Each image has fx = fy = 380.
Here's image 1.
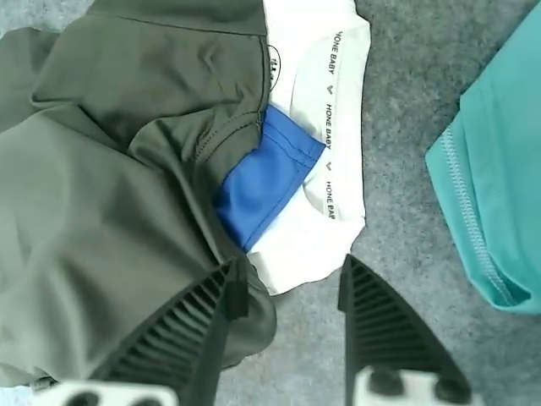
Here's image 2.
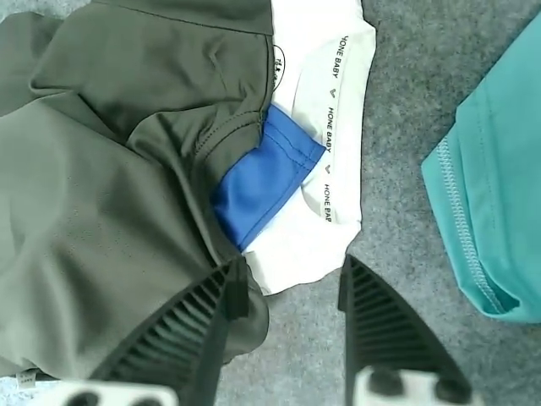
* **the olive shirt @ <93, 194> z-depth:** 20.4 cm
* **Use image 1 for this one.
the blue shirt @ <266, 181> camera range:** 24.3 cm
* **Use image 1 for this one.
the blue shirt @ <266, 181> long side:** 8.0 cm
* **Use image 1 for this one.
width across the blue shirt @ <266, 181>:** 4.2 cm
